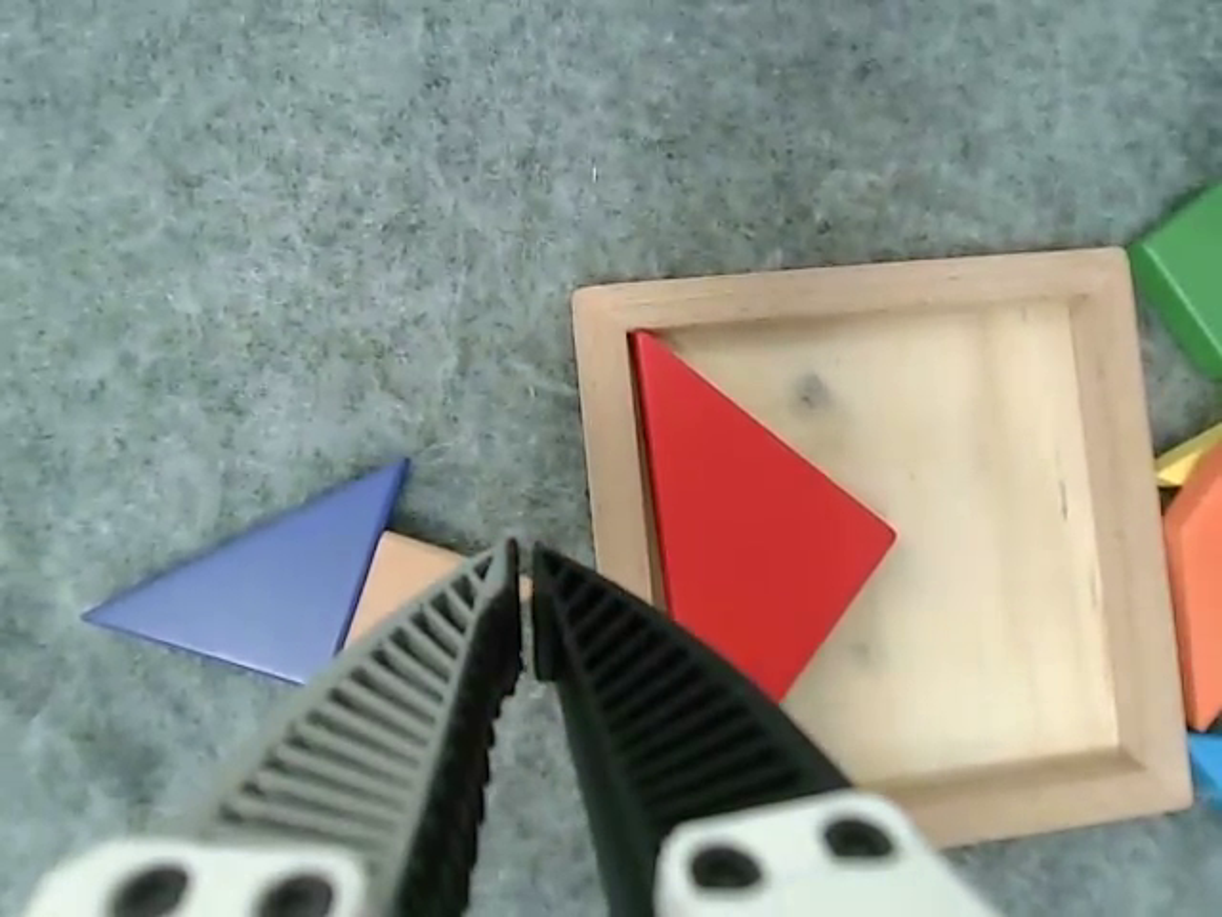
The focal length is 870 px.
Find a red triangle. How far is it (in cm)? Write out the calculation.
Pixel: (745, 526)
Edge pixels: (663, 570), (772, 435)
Size in the image = sqrt((772 - 663)^2 + (570 - 435)^2) = 174 px
True size: about 3.1 cm
Depth = focal length * true size / size in the image = 870 * 3.1 / 174 = 15.5 cm
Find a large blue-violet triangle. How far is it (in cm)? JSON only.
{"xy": [258, 583], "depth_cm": 15.1}
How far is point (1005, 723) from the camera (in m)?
0.167
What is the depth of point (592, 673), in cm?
10.2
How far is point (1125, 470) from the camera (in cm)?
16.2
